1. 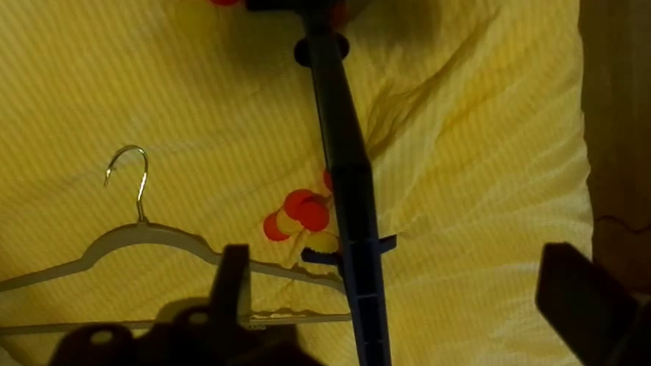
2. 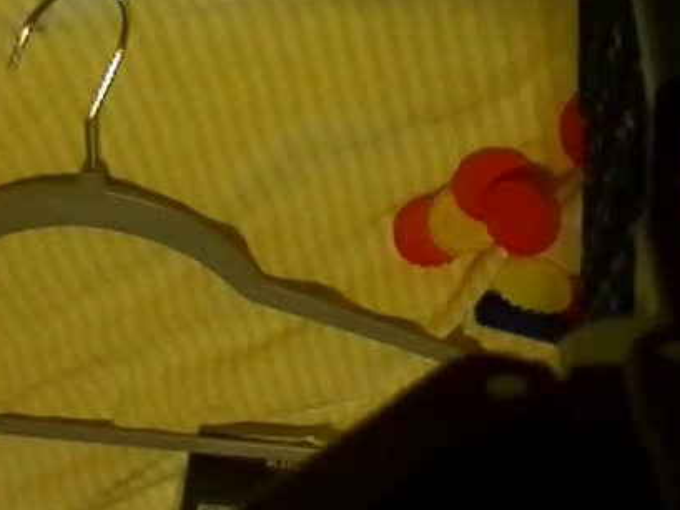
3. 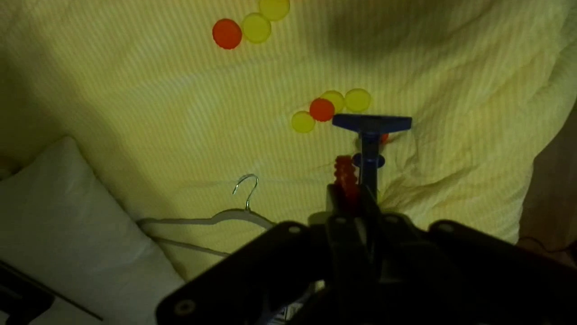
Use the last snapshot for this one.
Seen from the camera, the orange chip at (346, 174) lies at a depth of 17 centimetres.
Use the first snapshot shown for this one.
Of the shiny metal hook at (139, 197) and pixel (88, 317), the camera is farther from pixel (88, 317).
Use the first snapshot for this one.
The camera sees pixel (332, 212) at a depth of 52 centimetres.
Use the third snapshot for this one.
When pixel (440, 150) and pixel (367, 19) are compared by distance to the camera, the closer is pixel (367, 19).
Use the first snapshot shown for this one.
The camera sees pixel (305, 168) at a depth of 50 centimetres.
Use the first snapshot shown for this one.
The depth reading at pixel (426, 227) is 54 centimetres.
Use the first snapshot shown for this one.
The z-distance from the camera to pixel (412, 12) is 41 centimetres.
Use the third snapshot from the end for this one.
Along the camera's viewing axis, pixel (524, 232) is 58 centimetres out.
